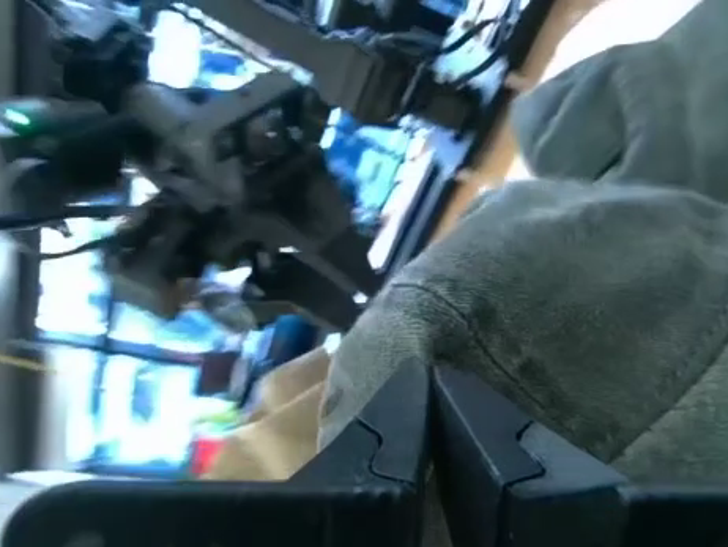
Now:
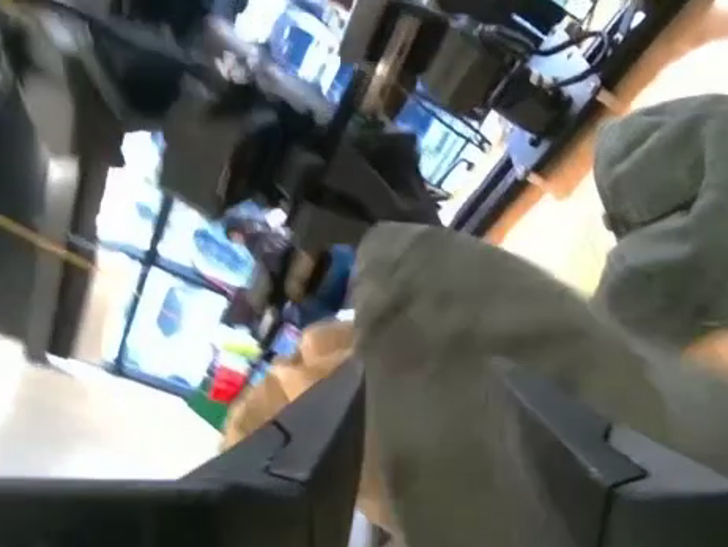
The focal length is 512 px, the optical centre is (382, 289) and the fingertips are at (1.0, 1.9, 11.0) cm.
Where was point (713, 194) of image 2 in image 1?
[642, 138]
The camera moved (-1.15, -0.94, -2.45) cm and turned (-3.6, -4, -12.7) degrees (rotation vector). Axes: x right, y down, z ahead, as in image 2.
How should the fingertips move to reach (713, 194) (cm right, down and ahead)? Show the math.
Same point in image 1: (642, 138)
Lens distortion: small
Without the rotation = (642, 138) rotated by (3.6, 4, 12.7) degrees = (726, 165)
Disparity in y = 165 - 194 = -29 px
Pixels from centre = 165 - 289 = -124 px
Depth = (focal length × move down - pixels from centre × move ahead) / disparity = (512 × (-0.94) - (-124) × (-2.45)) / (-29) = (-481.28 - 303.8) / (-29) = -785.08 / (-29) = 27.1 cm
Right of the camera ≈ 17.7 cm
Down from the camera ≈ -5.1 cm
From the fingertips = (right, down, depth) - fingertips = (17.7, -5.1, 27.1) - (1.0, 1.9, 11.0) = (16.7, -7.0, 16.1) cm
Is that point where the fingertips would close? no
